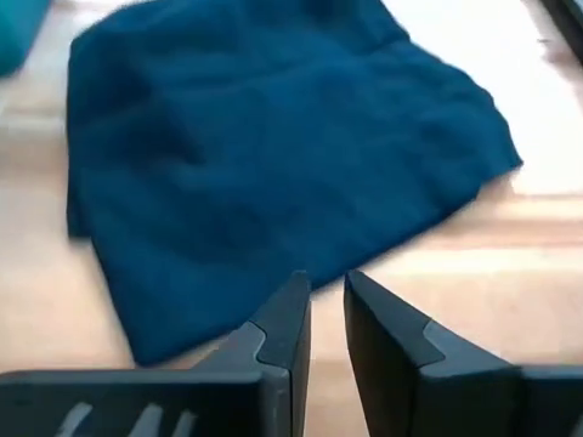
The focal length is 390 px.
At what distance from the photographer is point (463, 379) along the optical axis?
4.5 centimetres

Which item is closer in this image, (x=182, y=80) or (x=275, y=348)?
(x=275, y=348)

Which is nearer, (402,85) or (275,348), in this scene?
(275,348)

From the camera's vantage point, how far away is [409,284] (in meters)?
0.174

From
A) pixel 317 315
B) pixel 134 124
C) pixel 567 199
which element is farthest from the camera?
pixel 567 199

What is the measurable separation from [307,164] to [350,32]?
4.42 inches

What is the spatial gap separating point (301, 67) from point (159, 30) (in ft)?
0.258

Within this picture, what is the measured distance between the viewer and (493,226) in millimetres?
194

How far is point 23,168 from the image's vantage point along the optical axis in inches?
7.38

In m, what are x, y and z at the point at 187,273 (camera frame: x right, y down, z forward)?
(-0.043, 0.023, 0.164)

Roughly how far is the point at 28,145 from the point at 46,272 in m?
0.073

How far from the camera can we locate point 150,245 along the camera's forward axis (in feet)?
0.548

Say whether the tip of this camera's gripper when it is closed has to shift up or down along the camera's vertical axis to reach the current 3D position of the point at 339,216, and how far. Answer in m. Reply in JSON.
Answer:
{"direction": "up", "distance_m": 0.020}

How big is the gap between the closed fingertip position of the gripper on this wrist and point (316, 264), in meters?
0.063

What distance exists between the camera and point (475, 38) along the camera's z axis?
0.275 metres

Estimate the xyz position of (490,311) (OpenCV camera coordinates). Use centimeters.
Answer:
(8.7, 4.1, 17.1)

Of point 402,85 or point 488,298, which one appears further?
point 402,85

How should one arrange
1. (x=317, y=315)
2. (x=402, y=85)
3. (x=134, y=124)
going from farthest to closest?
(x=402, y=85) → (x=134, y=124) → (x=317, y=315)

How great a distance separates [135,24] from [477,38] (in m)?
0.226

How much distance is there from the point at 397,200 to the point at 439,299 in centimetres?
5.0

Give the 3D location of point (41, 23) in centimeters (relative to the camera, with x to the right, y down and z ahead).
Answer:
(-15.3, -11.9, 24.0)

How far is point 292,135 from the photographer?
20.3 cm

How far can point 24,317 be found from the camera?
15.3 cm

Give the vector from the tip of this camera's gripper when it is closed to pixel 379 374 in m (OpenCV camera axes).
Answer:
(0.005, 0.011, -0.034)

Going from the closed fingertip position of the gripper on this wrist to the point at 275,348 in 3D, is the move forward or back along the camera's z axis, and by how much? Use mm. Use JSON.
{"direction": "back", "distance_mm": 45}

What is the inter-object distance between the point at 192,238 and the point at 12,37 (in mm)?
154

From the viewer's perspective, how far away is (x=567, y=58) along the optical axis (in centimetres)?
27.2
